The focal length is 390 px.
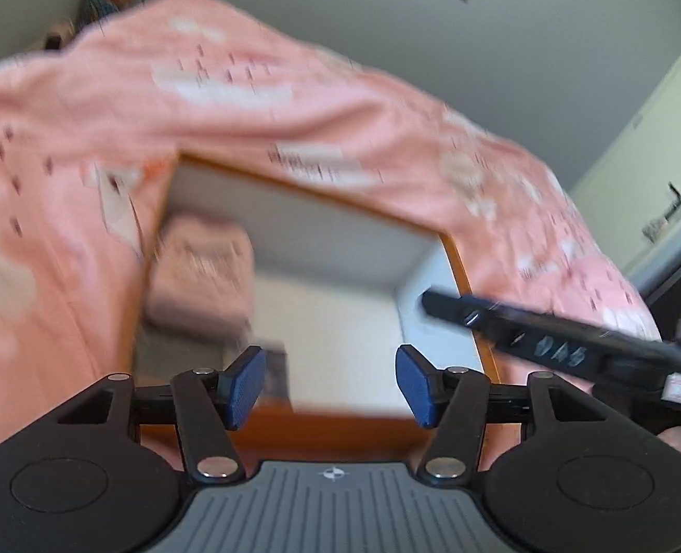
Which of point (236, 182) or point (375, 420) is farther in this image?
point (236, 182)

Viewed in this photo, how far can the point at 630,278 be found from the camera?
1799 mm

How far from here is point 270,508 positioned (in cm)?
5.2

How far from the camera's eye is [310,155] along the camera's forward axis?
0.527 metres

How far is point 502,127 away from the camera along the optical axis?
2.054 m

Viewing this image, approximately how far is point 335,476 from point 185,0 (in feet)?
3.403

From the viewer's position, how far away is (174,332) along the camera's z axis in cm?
28.7

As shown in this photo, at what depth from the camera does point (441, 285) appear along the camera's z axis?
1.353 feet

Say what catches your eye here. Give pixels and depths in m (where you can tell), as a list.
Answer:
- small pink bag (198, 272): 0.304 m
- door (668, 163)

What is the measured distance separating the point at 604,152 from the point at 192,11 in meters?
2.625

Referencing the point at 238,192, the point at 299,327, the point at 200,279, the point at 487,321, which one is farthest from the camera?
the point at 299,327

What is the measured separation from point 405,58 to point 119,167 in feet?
6.112

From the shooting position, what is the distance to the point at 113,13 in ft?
4.250

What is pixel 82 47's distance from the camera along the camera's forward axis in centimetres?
46.1

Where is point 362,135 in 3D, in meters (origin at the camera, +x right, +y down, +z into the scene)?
(0.034, -0.220, 0.580)

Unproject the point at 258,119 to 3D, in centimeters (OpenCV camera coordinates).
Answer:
(-10.9, -20.7, 47.7)

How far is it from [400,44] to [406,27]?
0.103 metres

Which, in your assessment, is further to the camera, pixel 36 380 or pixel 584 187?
pixel 584 187
